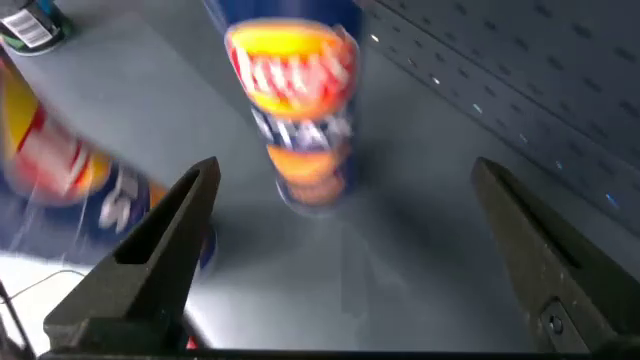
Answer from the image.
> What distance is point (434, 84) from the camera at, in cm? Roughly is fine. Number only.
31
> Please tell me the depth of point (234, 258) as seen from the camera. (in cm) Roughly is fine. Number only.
25
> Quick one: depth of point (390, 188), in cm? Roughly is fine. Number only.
28
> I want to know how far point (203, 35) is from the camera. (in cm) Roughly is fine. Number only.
36
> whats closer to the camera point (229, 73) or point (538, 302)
point (538, 302)
